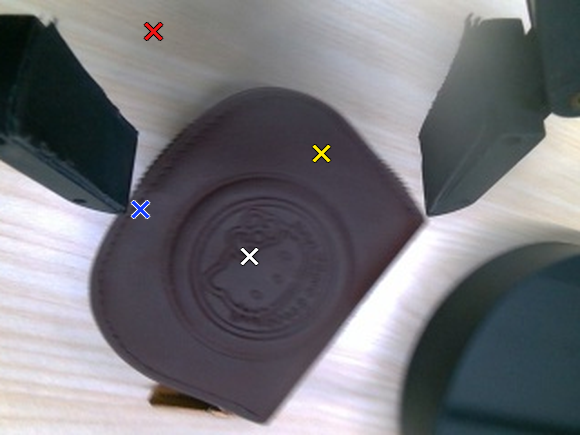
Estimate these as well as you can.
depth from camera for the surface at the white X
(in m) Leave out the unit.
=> 0.130
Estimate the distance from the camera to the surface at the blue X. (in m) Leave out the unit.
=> 0.124
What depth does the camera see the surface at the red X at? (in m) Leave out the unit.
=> 0.145
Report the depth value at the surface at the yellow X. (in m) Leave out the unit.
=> 0.131
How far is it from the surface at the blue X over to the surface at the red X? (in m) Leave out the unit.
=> 0.068
